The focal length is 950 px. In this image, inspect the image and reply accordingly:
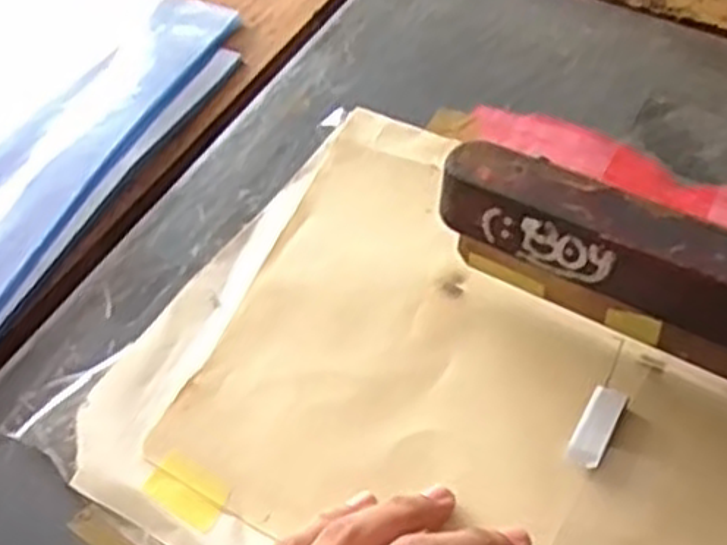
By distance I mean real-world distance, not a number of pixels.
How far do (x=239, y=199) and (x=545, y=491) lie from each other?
186 millimetres

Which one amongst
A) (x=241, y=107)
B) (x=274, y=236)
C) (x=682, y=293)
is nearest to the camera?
(x=682, y=293)

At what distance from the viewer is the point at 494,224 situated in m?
0.352

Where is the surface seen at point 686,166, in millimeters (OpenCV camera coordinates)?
(146, -48, 439)

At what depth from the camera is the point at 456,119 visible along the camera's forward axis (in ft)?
1.517

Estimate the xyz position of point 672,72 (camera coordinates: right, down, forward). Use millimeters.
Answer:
(153, -99, 481)

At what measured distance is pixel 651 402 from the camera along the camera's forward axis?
35.5cm

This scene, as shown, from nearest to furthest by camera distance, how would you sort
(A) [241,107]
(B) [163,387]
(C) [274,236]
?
1. (B) [163,387]
2. (C) [274,236]
3. (A) [241,107]

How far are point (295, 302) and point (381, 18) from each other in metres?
0.193

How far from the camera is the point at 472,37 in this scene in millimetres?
499

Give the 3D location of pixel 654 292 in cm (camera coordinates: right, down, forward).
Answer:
(10.0, 0.7, 33.1)

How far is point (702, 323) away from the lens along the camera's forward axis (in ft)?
1.084

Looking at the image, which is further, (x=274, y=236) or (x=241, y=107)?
(x=241, y=107)

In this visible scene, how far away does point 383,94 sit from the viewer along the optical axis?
1.552ft

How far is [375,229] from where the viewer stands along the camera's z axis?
1.356 feet

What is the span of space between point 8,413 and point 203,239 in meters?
0.109

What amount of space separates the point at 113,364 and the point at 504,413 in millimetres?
153

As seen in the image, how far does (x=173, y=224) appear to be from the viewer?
41.9cm

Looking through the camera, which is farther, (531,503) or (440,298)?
(440,298)

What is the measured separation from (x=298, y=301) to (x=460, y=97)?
5.78 inches

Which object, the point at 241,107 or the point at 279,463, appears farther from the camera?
the point at 241,107

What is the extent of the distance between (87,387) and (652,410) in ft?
0.700

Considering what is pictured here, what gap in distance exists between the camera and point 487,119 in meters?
0.461
